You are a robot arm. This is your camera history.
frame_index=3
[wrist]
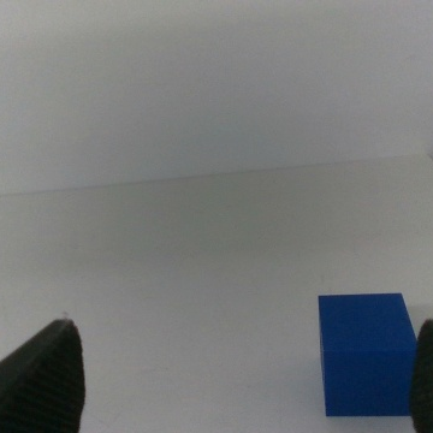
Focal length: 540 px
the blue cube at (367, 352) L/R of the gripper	Right.
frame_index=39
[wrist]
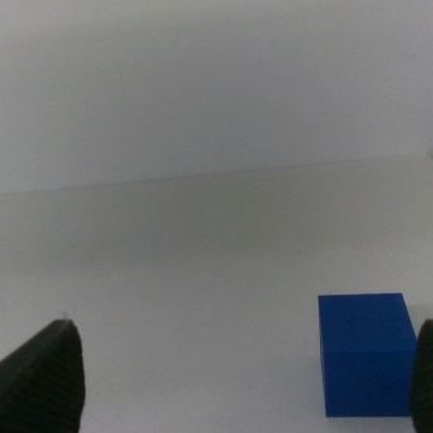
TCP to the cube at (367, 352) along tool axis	14cm.
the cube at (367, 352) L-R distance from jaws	Right 7cm.
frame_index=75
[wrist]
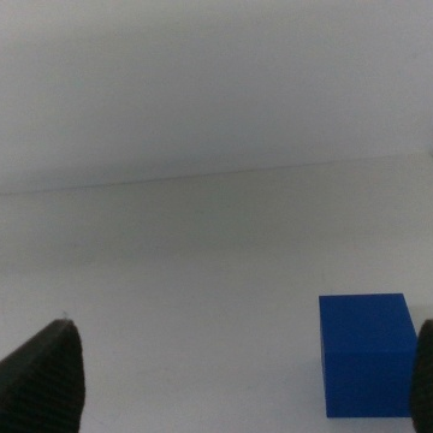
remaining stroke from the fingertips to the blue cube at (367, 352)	14cm.
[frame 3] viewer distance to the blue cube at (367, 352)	29cm.
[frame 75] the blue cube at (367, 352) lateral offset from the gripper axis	Right 7cm.
